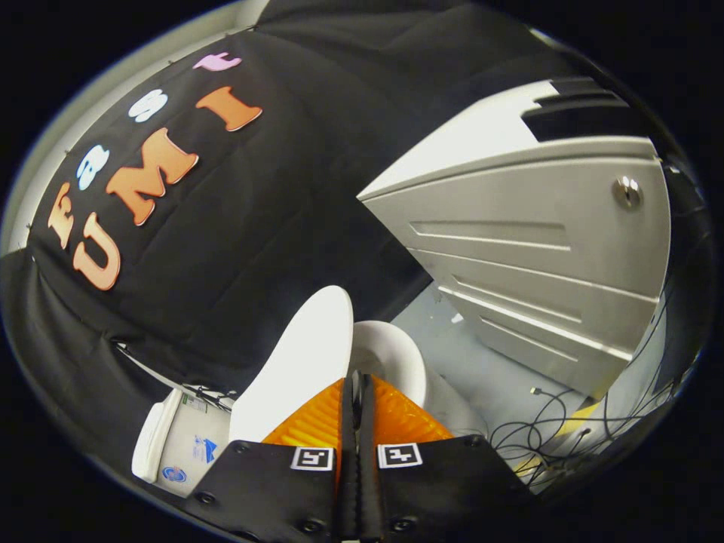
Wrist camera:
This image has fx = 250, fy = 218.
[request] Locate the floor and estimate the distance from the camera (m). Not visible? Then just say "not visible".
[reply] (493, 369), 0.51 m
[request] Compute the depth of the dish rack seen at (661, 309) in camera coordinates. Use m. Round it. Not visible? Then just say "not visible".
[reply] not visible
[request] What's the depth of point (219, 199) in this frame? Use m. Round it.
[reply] 0.81 m
